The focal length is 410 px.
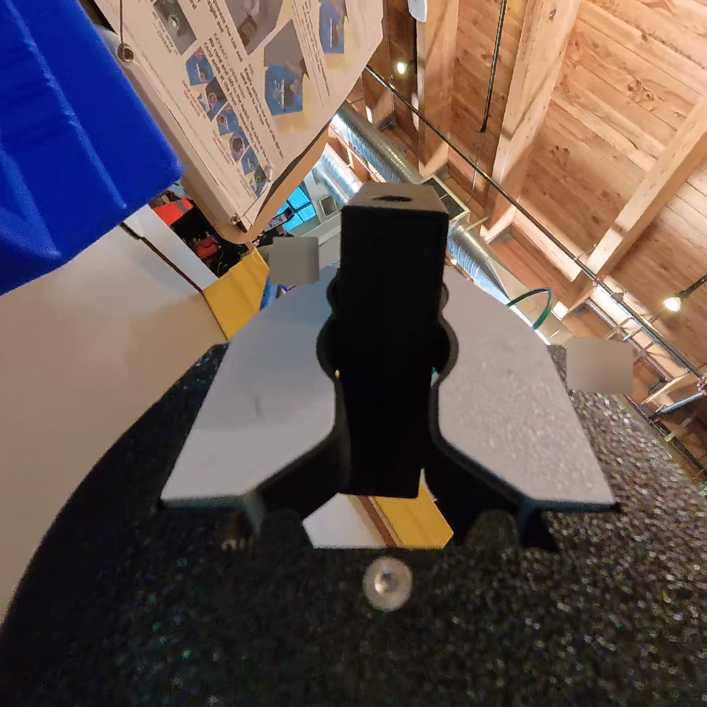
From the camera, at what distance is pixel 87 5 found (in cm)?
27.0

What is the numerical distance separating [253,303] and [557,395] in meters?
0.558

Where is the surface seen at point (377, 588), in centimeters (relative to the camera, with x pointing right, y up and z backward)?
(0.4, -2.8, -5.4)

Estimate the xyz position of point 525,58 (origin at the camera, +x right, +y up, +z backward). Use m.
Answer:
(1.216, 2.086, -2.512)

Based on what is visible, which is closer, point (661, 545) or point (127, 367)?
point (661, 545)

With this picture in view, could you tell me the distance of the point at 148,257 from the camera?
18.83 inches

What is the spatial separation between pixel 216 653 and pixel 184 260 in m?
0.683

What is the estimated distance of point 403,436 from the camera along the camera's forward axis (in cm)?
11.1

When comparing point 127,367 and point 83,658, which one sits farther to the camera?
point 127,367

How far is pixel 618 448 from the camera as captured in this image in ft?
0.223

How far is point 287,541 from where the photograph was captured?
61 millimetres

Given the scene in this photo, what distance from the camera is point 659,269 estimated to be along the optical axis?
10.173 feet

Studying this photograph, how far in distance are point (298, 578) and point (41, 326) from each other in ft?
0.736

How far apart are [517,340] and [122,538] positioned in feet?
0.263

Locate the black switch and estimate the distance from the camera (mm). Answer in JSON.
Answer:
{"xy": [391, 397], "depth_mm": 106}

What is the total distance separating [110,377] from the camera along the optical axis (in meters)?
0.249

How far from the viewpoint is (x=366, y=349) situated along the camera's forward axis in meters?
0.100
